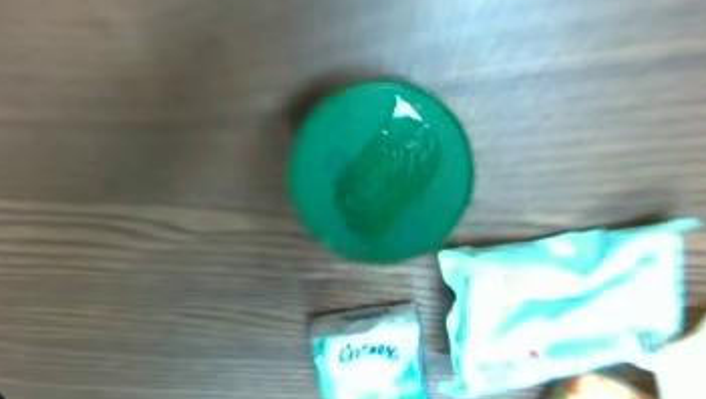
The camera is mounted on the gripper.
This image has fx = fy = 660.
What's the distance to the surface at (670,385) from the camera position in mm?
302
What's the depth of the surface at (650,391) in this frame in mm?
324
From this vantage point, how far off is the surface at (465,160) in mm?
225
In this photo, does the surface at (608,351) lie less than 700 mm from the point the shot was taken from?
Yes.
